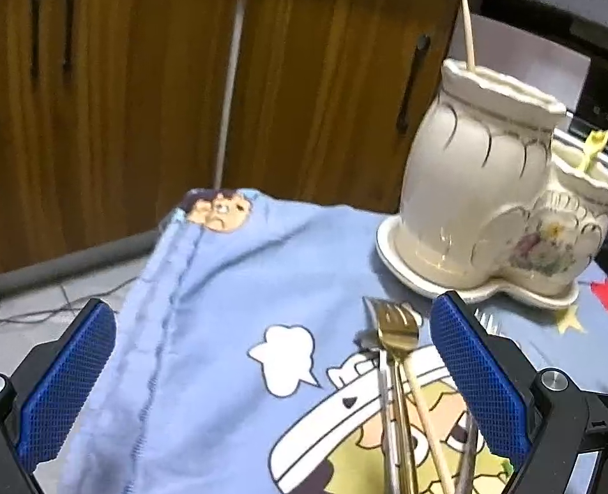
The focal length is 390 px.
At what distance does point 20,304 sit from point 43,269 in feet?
0.346

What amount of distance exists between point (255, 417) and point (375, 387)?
0.067 metres

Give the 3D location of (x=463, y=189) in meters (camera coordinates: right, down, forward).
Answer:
(0.090, -0.030, 0.207)

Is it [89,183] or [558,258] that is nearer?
[558,258]

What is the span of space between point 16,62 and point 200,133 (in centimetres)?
44.8

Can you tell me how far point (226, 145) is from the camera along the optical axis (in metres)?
0.902

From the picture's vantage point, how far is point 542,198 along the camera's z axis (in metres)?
0.211

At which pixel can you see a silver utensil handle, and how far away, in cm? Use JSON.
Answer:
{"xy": [393, 493], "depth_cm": 15.0}

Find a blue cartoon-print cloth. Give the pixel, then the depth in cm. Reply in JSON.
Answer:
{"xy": [209, 407], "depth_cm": 16.8}

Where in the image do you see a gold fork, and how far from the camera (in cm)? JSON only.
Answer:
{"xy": [395, 330], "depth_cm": 21.6}

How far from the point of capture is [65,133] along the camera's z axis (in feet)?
1.981

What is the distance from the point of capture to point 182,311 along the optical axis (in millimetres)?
208

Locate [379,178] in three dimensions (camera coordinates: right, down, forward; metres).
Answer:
(0.126, -0.111, 0.636)

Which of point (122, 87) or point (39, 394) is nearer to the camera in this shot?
point (39, 394)

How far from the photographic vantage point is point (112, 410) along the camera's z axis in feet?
0.492

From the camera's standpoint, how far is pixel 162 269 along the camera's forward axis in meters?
0.234

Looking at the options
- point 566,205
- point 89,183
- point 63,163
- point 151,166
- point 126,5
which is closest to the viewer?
point 566,205

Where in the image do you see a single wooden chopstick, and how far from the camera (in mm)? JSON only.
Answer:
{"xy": [427, 420], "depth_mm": 187}

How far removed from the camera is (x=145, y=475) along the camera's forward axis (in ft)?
0.429

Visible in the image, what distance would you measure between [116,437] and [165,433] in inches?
0.84

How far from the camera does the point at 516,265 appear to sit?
0.251 m
